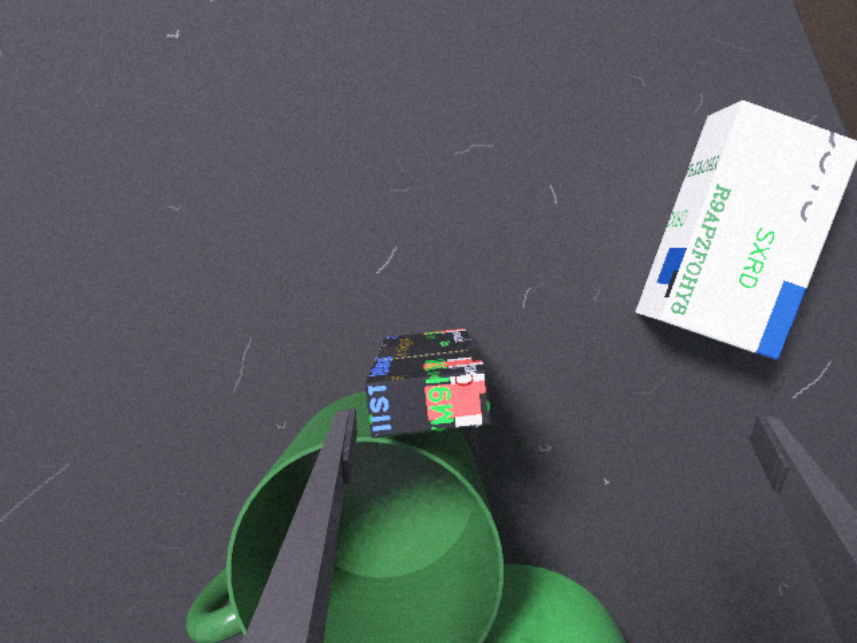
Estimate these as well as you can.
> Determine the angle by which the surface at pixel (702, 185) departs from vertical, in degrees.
0 degrees
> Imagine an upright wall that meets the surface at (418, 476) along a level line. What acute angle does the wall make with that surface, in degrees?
90 degrees
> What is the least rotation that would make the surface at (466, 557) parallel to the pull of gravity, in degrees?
1 degree
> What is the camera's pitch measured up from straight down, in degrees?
6 degrees
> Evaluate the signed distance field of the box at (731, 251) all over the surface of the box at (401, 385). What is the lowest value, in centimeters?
7.0 centimetres
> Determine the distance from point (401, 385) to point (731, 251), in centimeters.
14.2 centimetres
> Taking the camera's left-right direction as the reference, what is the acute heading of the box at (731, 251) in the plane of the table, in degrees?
71 degrees
